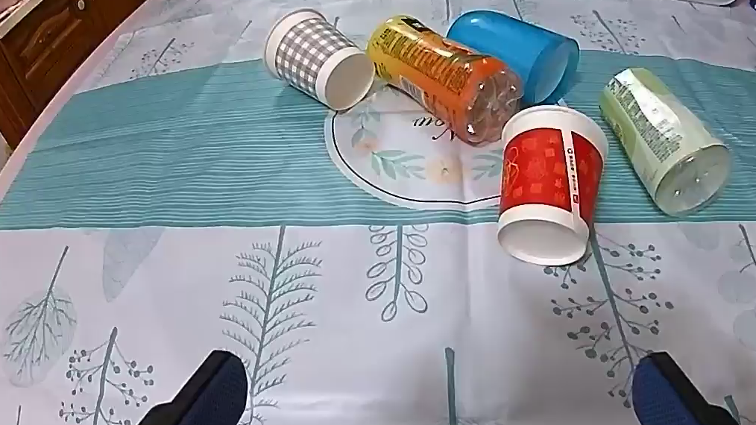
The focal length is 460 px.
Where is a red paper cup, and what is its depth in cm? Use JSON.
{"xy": [549, 183], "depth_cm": 24.4}
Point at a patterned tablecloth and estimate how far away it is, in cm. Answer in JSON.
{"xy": [437, 286], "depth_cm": 27.0}
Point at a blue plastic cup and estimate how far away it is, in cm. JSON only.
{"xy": [515, 52], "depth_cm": 33.7}
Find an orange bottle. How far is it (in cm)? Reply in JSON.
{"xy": [444, 78], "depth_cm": 31.4}
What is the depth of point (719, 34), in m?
0.478
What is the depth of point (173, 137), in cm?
36.9
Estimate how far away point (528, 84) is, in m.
0.339
